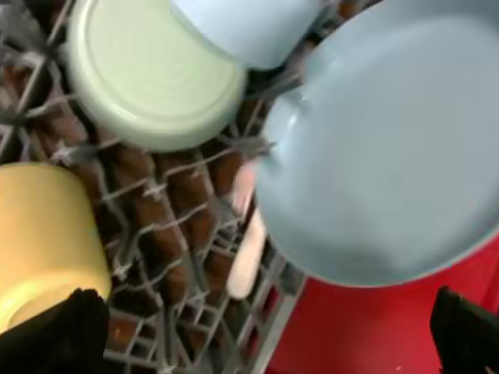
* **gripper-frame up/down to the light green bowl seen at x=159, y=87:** up by 39 mm
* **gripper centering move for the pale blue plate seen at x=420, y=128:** right by 90 mm; up by 16 mm
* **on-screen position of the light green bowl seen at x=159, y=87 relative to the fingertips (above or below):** above
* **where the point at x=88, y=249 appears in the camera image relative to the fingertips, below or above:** above
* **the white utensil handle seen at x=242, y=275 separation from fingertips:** 188 mm
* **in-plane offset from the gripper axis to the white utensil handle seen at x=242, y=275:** left by 22 mm; down by 115 mm
